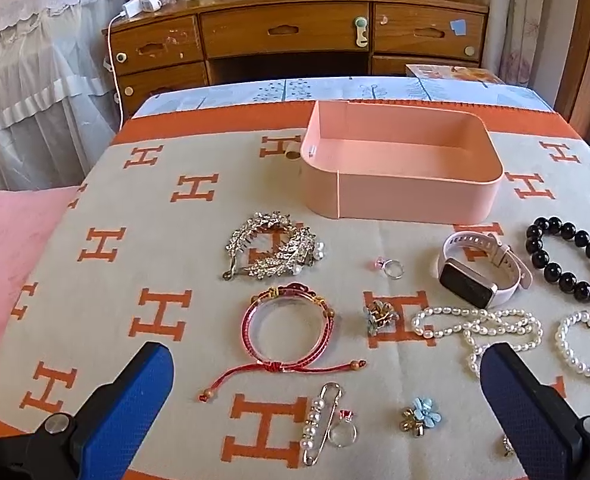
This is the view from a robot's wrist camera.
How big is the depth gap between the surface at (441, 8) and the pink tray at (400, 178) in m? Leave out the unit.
0.534
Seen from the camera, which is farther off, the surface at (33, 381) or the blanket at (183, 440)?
surface at (33, 381)
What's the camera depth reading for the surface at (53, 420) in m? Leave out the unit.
0.066
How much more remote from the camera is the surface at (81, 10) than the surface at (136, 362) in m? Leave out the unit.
0.818
